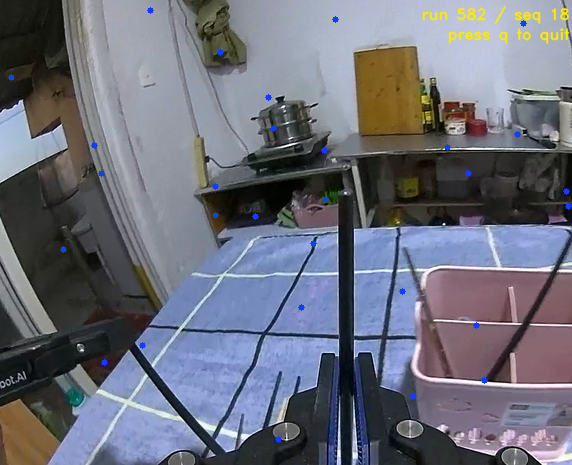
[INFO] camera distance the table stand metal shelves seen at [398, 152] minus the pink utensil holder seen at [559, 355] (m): 0.99
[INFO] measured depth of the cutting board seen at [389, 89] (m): 1.44
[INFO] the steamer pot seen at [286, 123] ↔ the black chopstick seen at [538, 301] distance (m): 1.38
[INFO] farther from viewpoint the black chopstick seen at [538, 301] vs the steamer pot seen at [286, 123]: steamer pot
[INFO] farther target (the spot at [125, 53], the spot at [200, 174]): spot at [200, 174]
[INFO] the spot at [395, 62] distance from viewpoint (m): 1.38
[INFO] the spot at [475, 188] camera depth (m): 1.42
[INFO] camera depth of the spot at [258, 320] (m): 0.48
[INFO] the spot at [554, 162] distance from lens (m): 1.16
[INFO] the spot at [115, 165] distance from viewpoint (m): 1.24
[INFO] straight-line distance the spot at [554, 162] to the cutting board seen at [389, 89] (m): 0.84
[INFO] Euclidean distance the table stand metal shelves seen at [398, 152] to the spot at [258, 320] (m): 0.93
